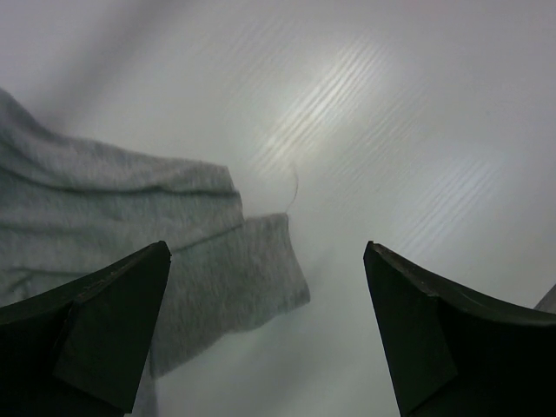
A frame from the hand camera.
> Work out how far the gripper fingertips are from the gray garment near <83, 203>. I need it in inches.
About 5.7 in straight-line.
